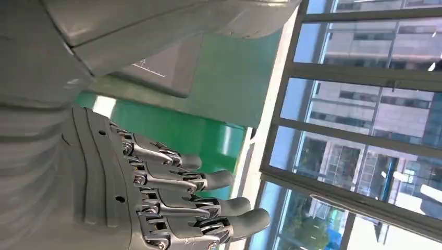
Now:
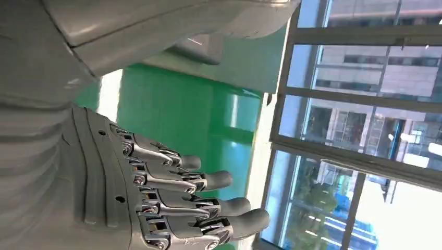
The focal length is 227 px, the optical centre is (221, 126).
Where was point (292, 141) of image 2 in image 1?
[282, 174]
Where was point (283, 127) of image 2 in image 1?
[274, 158]
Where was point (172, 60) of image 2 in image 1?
[133, 91]
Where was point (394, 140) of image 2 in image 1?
[387, 178]
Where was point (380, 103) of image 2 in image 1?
[372, 142]
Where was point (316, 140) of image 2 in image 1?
[308, 173]
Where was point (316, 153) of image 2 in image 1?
[306, 188]
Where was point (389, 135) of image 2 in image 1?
[382, 172]
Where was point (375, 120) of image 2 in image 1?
[368, 156]
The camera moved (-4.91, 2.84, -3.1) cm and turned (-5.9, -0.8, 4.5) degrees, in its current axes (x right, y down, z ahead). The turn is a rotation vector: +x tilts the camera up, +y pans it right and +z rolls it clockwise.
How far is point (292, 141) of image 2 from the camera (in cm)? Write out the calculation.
Same point in image 1: (282, 174)
Lens distortion: small
Without the rotation = (282, 174) rotated by (5.9, 0.8, -4.5) degrees = (287, 145)
Parallax in x = 287 - 292 = -5 px, too small to triangulate
Estimated depth ≈ 263.3 cm
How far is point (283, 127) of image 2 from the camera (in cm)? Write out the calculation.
Same point in image 1: (274, 158)
Lens distortion: small
Without the rotation = (274, 158) rotated by (5.9, 0.8, -4.5) degrees = (278, 130)
Parallax in x = 278 - 283 = -5 px, too small to triangulate
Estimated depth ≈ 268.8 cm
